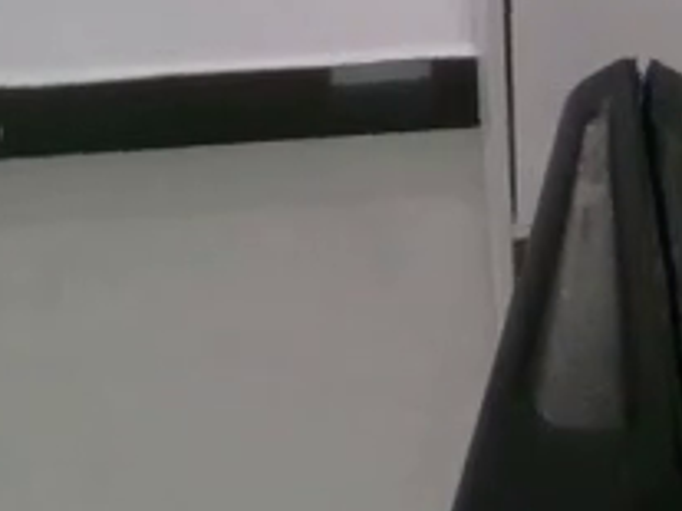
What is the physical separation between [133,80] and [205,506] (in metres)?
0.277

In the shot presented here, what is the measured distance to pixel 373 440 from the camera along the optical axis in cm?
60.3

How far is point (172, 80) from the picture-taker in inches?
28.11

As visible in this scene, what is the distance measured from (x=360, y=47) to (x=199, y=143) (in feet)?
0.418

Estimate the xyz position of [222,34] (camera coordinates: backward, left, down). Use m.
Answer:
(-0.698, 0.074, -0.141)

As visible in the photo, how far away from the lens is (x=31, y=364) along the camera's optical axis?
0.666m

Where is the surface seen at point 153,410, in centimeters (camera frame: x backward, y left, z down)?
(-63.5, 10.0, 8.4)

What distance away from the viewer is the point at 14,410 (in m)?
0.649

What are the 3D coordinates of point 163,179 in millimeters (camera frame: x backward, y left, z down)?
(-736, 113, -51)

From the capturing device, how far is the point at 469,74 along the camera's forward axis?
0.707m

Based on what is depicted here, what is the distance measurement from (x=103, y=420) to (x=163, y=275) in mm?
98

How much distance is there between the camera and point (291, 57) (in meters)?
0.708

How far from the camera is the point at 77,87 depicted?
721mm

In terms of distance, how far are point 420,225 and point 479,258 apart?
0.148ft

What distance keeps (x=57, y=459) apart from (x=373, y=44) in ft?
1.002

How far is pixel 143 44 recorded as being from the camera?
0.703 meters

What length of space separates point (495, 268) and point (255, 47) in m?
0.213

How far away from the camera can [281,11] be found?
0.686 m
